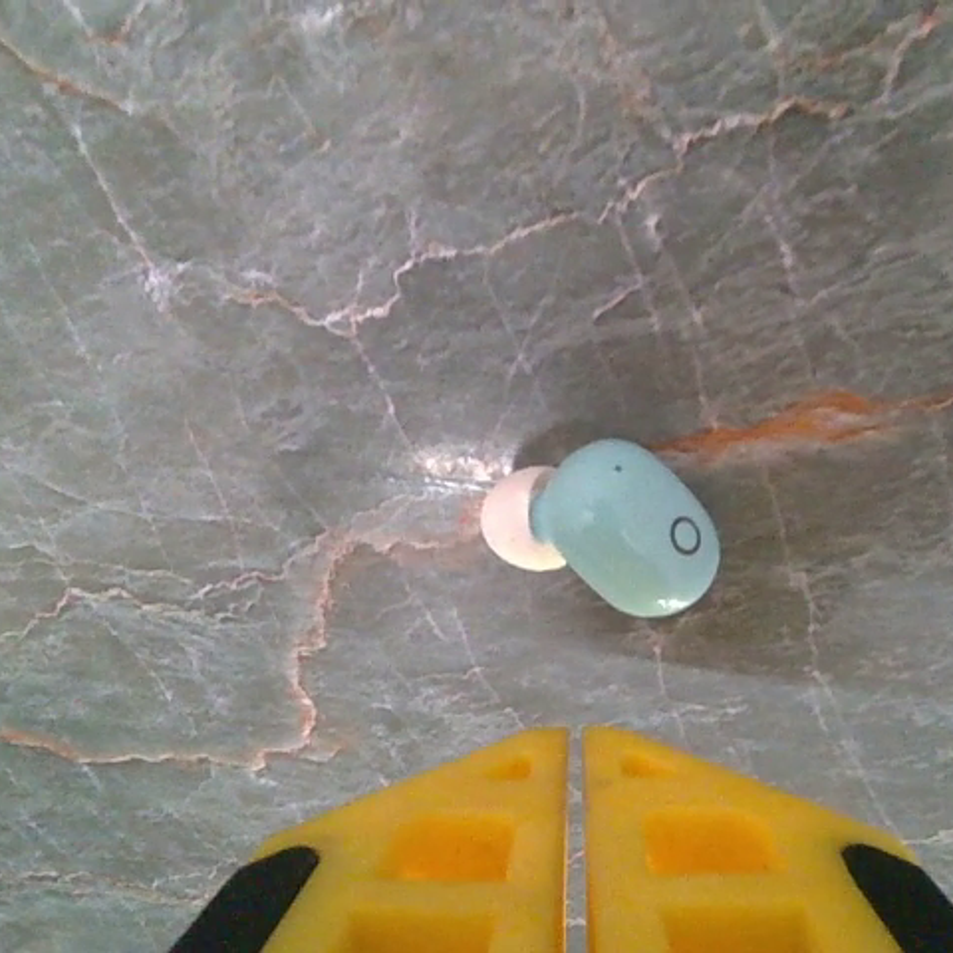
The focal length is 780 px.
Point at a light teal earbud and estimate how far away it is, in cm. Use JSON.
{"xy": [612, 515], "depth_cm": 8.2}
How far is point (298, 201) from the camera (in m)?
0.09
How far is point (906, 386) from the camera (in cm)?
8.1
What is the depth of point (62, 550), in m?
0.12
